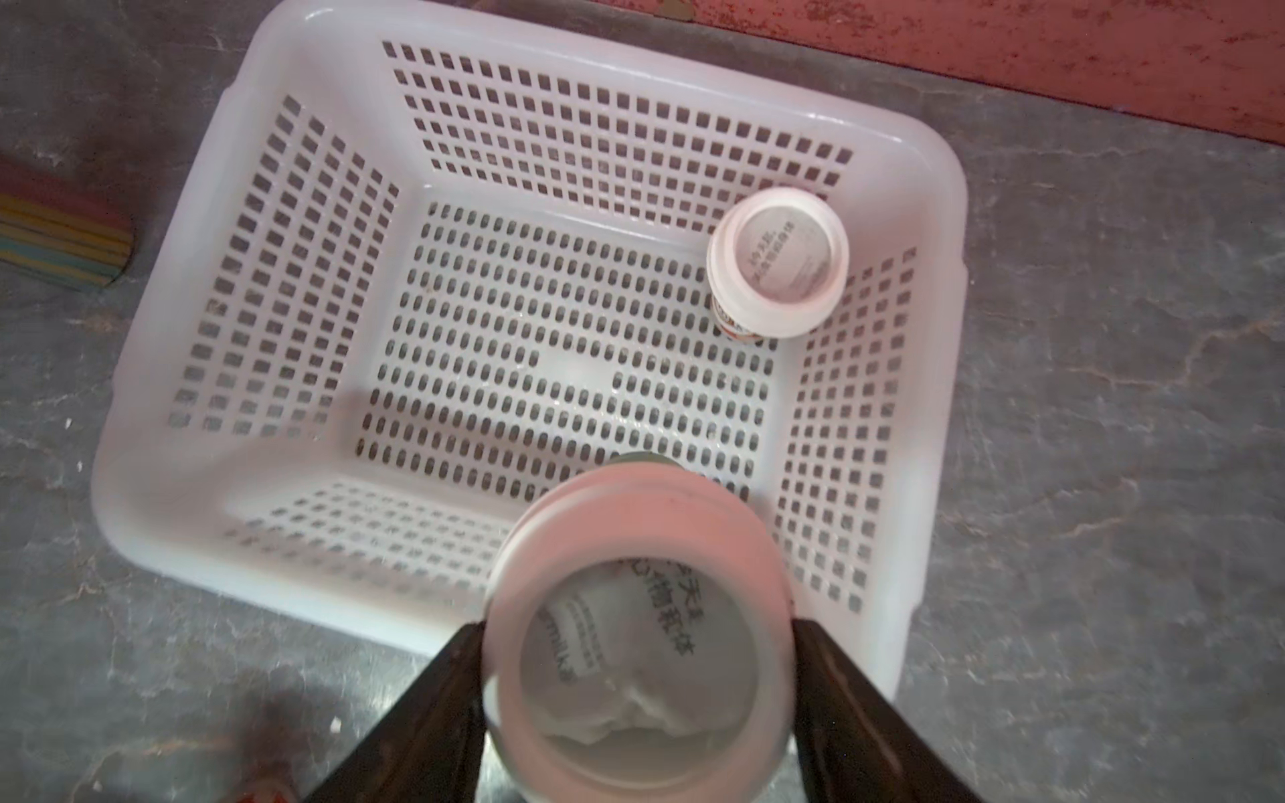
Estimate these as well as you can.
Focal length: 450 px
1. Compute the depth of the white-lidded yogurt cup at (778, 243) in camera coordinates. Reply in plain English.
Estimated at 23.0 centimetres.
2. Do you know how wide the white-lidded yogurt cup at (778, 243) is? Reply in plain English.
Around 6.9 centimetres across.
